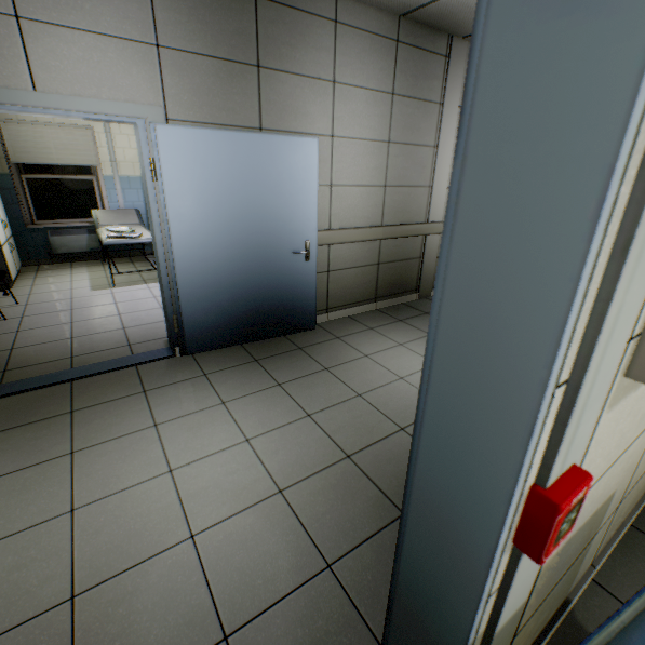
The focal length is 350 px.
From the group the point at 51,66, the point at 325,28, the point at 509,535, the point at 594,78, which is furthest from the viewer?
the point at 325,28

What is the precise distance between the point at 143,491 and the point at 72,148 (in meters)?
6.83

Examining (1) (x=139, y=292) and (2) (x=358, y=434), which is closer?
(2) (x=358, y=434)

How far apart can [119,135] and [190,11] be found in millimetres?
5037

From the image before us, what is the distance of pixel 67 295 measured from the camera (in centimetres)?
508

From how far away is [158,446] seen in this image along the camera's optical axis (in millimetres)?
2363

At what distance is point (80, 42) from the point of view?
2.35 metres

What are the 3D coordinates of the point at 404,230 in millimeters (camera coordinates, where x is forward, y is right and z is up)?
(4593, 1104, 1233)

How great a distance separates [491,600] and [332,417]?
78.2 inches

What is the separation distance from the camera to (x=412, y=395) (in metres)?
2.95

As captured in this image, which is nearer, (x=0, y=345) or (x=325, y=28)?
(x=325, y=28)

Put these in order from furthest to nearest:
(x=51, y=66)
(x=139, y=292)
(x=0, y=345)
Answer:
1. (x=139, y=292)
2. (x=0, y=345)
3. (x=51, y=66)

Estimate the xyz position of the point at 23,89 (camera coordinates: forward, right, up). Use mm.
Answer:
(2284, -1982, 1548)

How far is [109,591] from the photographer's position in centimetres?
156

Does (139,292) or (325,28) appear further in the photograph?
(139,292)

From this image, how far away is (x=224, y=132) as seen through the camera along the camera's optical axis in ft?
9.50

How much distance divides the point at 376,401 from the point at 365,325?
1557mm

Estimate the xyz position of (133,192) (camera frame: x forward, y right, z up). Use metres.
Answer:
(7.03, -3.84, 2.64)

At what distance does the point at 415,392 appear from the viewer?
300 centimetres

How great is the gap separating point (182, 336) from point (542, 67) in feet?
11.4

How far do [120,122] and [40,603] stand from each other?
3025 millimetres

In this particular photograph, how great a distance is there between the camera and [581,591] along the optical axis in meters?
1.57

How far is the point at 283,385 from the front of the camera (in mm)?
3064
